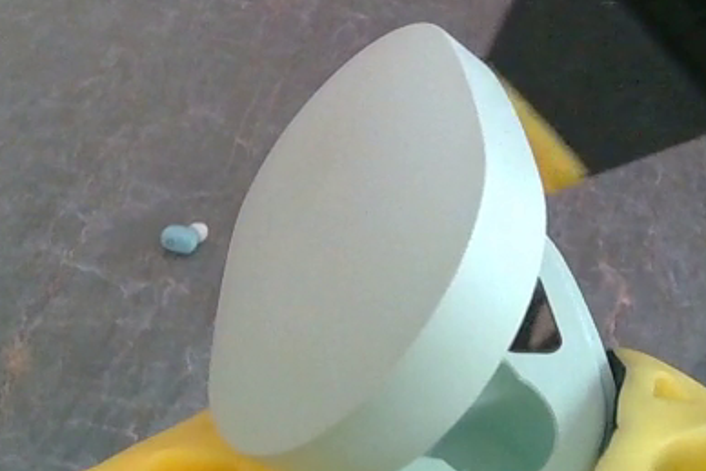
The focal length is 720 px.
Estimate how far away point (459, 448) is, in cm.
7.1
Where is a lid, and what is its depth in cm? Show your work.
Position in the image: (388, 246)
Opposite edges: (265, 461), (492, 75)
Apparent size = √((492 − 265)² + (461 − 75)²) = 448 px
Real size ≈ 4.1 cm
Distance = focal length × real size / apparent size = 720 × 4.1 / 448 = 6.6 cm
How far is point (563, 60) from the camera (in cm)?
15.7
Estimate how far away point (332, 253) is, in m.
0.070
